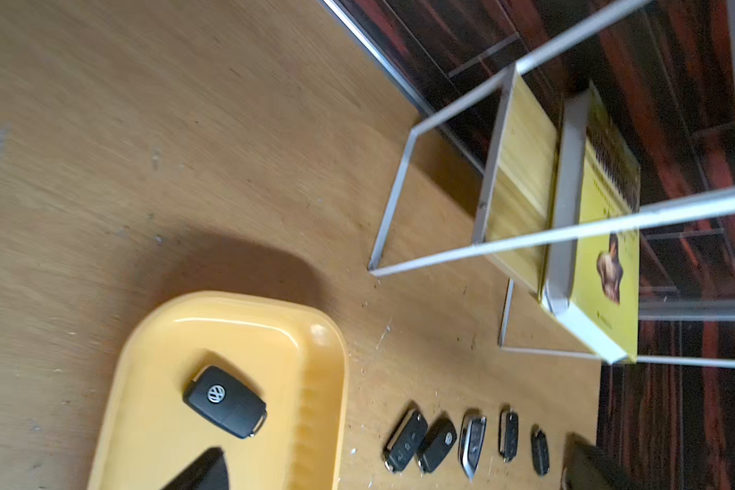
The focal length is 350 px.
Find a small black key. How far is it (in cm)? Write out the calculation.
Location: (218, 396)
Endpoints: (193, 379), (261, 426)
Apparent size = √((261 − 193)² + (426 − 379)²) = 83 px
True size ≈ 7.0 cm
Distance from the camera = focal length × true size / apparent size = 350 × 7.0 / 83 = 29.5 cm
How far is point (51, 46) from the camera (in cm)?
25.9
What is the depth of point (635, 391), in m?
0.81
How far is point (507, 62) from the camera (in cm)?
43.8
